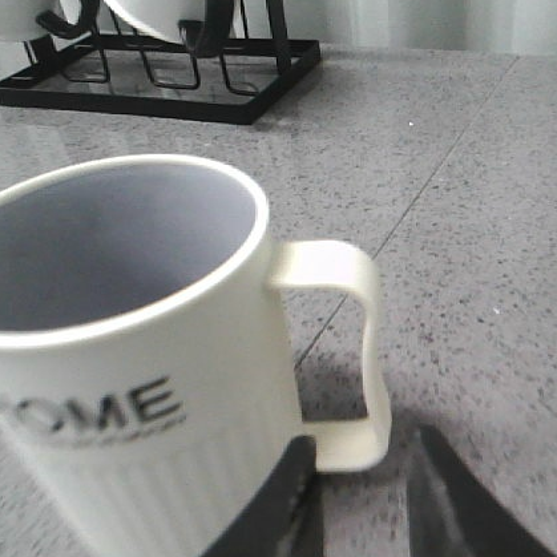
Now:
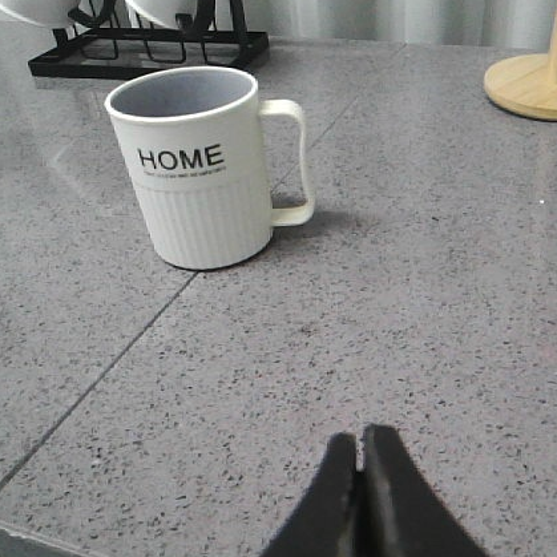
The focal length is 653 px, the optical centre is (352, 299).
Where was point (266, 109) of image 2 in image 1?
[289, 270]
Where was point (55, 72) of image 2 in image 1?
[25, 101]
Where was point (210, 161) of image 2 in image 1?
[146, 414]
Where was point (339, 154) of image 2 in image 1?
[428, 266]
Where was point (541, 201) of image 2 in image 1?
out of view
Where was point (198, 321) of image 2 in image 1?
out of view
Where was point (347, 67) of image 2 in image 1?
[434, 94]
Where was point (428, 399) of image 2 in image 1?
out of view
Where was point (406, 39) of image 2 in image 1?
[515, 48]
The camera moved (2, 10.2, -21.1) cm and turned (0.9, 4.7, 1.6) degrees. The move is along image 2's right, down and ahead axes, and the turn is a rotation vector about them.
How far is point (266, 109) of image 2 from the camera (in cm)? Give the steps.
Match in image 1: (289, 270)
Lens distortion: small
Corrected for the turn = (289, 270) rotated by (-0.9, -4.7, -1.6) degrees = (234, 283)
Parallax in y = 283 − 109 = 174 px
Pixels from centre = 283 − 299 = -16 px
Depth = (focal length × move down − pixels from centre × move ahead) ÷ parallax = (653 × 10.2 − (-16) × (-21.1)) ÷ 174 = (6660.6 − 337.6) ÷ 174 = 6323 ÷ 174 = 36.3 cm
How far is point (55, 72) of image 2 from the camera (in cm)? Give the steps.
Match in image 1: (25, 101)
Lens distortion: small
Corrected for the turn = (25, 101) rotated by (-0.9, -4.7, -1.6) degrees = (-49, 114)
Parallax in x = -49 − 55 = -104 px
Pixels from centre = -49 − 352 = -401 px
Depth = (focal length × move right − pixels from centre × move ahead) ÷ parallax = (653 × 2 − (-401) × (-21.1)) ÷ (-104) = (1306 − 8461.1) ÷ (-104) = -7155.1 ÷ (-104) = 68.8 cm
